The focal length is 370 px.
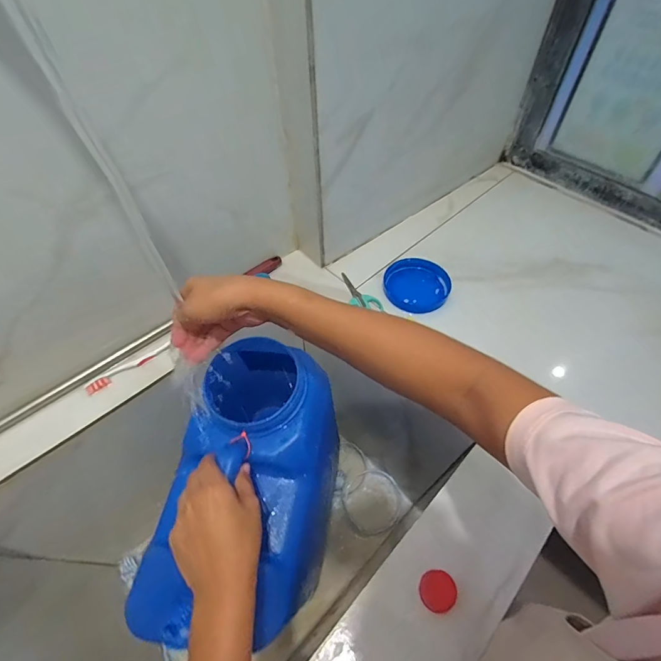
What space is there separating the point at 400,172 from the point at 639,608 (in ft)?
2.401

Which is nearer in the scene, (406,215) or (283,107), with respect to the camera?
(283,107)

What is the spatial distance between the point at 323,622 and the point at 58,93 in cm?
91.2

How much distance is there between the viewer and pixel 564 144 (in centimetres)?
81.4

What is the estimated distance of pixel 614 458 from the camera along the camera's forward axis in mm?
207

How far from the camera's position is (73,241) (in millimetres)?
489

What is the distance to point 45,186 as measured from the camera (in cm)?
44.7

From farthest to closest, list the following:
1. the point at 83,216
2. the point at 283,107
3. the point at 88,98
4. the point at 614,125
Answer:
the point at 614,125 > the point at 283,107 > the point at 83,216 > the point at 88,98

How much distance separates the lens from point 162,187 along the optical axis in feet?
1.704

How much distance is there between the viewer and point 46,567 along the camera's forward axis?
0.637m

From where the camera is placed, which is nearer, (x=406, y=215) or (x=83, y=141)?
(x=83, y=141)

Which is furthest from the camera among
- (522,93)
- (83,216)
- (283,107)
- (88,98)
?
(522,93)

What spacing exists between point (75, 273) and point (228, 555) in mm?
396

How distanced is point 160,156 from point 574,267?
798 millimetres

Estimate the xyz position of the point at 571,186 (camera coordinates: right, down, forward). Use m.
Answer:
(0.583, -0.348, 0.850)

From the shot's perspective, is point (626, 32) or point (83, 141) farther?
point (626, 32)

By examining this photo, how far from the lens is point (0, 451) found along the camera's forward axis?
1.777ft

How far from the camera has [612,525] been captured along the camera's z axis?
0.638 ft

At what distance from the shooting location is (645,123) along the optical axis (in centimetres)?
66.7

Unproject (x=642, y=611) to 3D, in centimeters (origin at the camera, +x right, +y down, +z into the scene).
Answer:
(16.5, 14.8, 18.7)

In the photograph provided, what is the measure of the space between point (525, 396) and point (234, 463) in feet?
1.028

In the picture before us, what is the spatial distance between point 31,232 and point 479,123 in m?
0.825

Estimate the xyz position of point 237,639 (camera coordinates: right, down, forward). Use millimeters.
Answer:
(-70, 239, 303)
